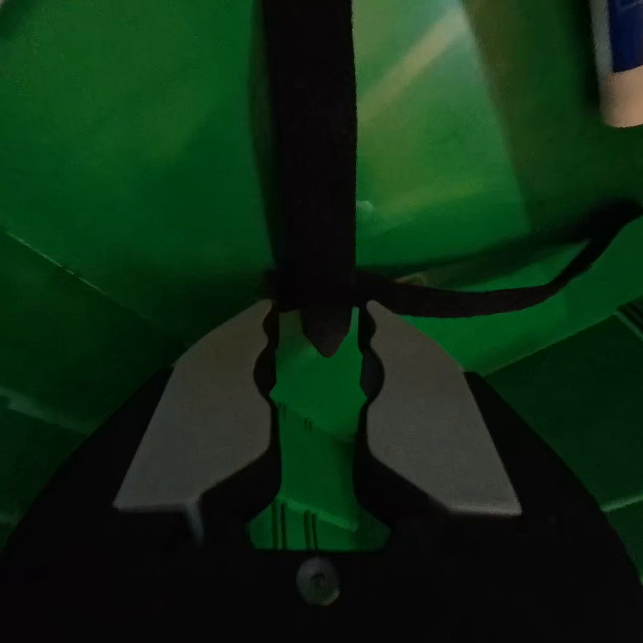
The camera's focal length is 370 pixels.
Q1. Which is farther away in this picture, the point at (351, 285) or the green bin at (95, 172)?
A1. point at (351, 285)

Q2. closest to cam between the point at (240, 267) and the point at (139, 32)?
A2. point at (139, 32)

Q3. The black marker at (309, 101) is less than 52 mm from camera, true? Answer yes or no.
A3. no

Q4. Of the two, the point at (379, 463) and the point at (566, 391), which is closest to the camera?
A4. point at (379, 463)

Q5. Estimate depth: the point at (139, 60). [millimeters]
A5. 93

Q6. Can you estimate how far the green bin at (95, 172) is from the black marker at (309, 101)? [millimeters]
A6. 66

